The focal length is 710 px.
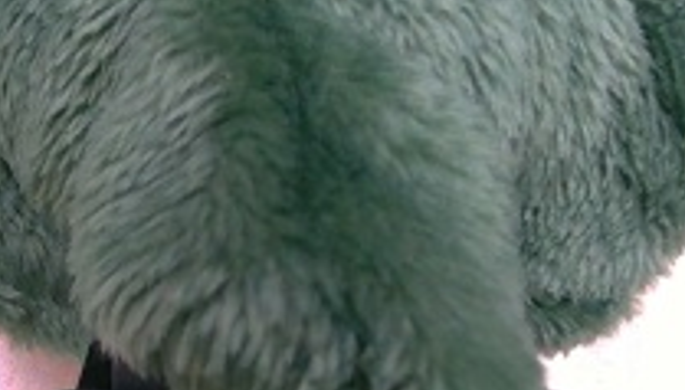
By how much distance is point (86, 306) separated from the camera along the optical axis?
7.2 centimetres

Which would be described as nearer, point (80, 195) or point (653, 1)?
point (80, 195)

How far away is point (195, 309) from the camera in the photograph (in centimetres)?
6.6

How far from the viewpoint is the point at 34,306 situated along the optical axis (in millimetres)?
92

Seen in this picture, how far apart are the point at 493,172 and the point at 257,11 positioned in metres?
0.031

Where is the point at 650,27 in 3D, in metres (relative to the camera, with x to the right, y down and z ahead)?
(0.038, -0.020, 0.099)

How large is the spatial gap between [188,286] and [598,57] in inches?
2.33

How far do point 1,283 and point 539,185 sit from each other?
0.071 m

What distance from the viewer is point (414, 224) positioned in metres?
0.072

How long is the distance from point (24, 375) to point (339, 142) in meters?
0.083

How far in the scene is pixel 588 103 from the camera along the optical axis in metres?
0.096

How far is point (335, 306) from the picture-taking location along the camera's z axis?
2.58 inches

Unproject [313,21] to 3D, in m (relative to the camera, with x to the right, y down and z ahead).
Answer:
(-0.004, -0.019, 0.079)

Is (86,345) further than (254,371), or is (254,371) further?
(86,345)

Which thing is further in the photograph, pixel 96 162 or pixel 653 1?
pixel 653 1

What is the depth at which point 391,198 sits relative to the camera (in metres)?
0.072

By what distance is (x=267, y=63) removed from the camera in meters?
0.076

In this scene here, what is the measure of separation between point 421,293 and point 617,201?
0.145ft

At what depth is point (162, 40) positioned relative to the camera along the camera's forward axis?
3.01 inches

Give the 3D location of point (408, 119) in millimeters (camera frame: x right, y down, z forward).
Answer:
(6, -8, 77)

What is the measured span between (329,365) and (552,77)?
0.161 ft
